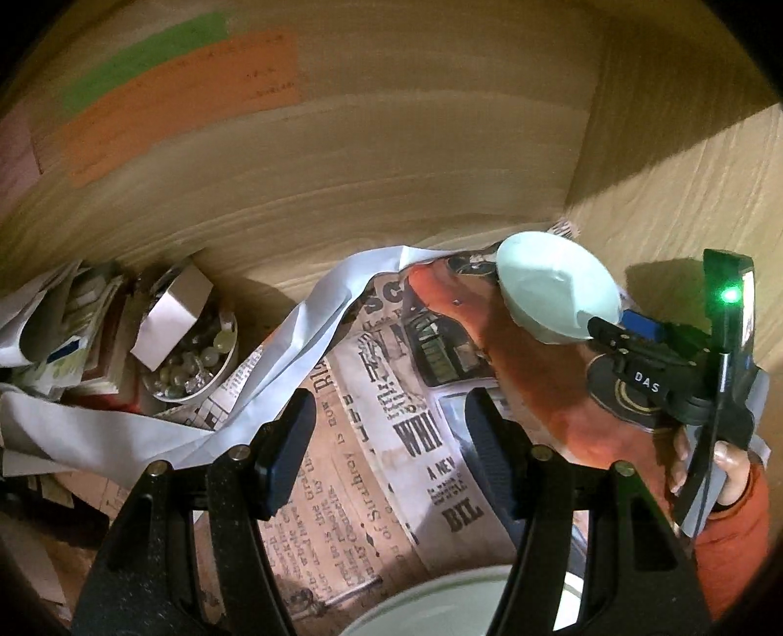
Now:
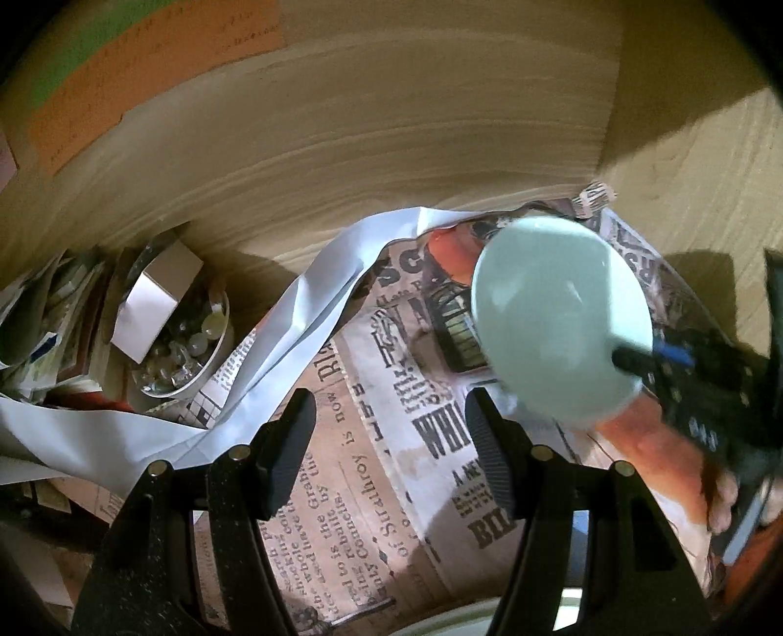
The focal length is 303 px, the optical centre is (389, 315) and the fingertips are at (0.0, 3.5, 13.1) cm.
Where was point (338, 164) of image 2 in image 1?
[337, 206]
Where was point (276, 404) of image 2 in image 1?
[276, 412]
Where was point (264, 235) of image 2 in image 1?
[269, 264]
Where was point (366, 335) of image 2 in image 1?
[354, 354]
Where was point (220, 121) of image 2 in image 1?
[239, 162]
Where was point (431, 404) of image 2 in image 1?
[408, 412]
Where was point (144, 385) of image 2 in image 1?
[156, 391]
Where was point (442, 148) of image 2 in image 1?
[425, 195]
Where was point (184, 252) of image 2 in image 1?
[198, 274]
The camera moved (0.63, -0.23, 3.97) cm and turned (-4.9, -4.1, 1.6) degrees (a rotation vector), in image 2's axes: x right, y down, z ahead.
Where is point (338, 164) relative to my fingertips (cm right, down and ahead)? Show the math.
In image 1: (337, 206)
Lens distortion: too large to triangulate
Depth by eye ≈ 19.9 cm
Right of the camera ≈ -3.7 cm
Down from the camera ≈ -11.1 cm
Offset = (right, down, depth) − fingertips = (-3.7, -11.1, 19.9) − (0.0, 3.5, 13.1) = (-3.7, -14.6, 6.8) cm
Between the fingers? no
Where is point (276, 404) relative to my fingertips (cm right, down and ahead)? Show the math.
In image 1: (276, 412)
Lens distortion: small
Without the rotation = (276, 412) rotated by (4.9, 4.1, -1.6) degrees = (305, 385)
Parallax in x = 305 − 276 = 29 px
Pixels from centre = 305 − 389 = -84 px
Depth = (focal length × move right − pixels from centre × move ahead) / parallax = (303 × 0.63 − (-84) × 3.97) / 29 = (190.89 − (-333.48)) / 29 = 524.37 / 29 = 18.1 cm
Right of the camera ≈ -7.3 cm
Down from the camera ≈ 5.8 cm
Offset = (right, down, depth) − fingertips = (-7.3, 5.8, 18.1) − (0.0, 3.5, 13.1) = (-7.3, 2.3, 5.0) cm
Between the fingers? no
